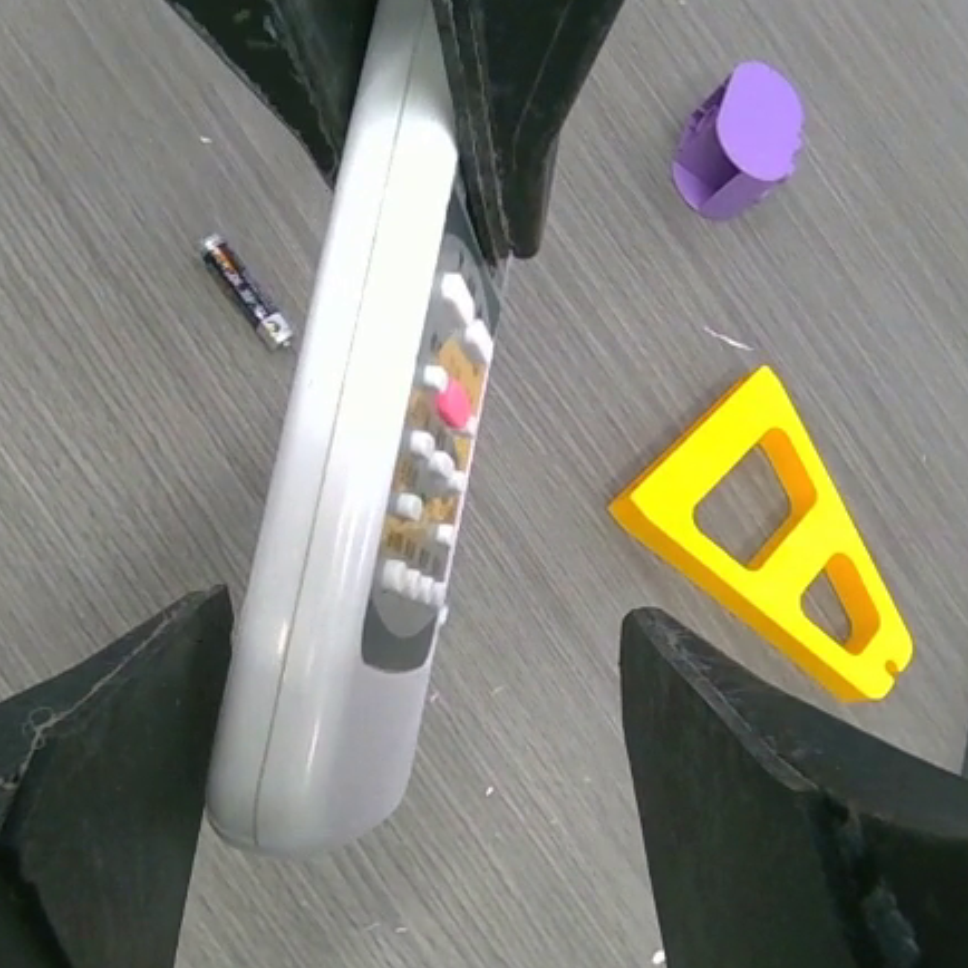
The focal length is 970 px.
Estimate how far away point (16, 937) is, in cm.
7.6
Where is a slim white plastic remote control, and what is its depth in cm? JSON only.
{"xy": [346, 594], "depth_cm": 11.8}
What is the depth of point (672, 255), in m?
0.404
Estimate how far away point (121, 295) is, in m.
0.304
